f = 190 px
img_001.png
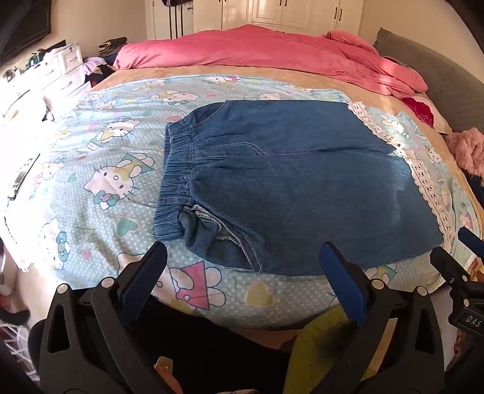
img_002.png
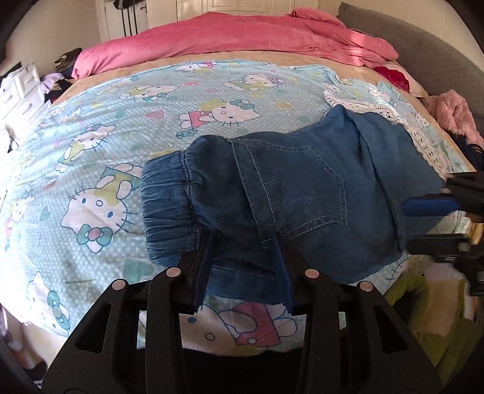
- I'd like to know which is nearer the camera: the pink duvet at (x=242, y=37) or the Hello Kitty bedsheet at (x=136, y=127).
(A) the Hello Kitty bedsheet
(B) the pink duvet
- A
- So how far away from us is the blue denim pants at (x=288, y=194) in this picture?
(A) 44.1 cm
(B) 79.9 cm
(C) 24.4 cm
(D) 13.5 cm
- D
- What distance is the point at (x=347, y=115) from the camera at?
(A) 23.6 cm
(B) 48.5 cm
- A
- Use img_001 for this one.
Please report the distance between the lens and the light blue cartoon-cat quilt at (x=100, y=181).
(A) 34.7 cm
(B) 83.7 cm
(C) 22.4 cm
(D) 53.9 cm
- C
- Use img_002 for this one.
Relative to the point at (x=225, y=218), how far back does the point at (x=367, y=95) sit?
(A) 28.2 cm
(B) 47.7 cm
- A
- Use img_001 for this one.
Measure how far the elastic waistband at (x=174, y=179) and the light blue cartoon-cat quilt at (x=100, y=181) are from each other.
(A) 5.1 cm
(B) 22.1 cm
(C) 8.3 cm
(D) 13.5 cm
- D
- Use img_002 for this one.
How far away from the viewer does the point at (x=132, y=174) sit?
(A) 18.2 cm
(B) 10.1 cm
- A
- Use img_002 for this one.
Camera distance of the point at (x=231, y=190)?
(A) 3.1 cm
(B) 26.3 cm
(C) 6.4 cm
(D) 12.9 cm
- D
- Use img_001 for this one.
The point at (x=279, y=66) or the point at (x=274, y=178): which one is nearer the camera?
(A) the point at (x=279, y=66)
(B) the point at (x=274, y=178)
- B
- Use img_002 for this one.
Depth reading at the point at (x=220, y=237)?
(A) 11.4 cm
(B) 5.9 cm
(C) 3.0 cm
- A
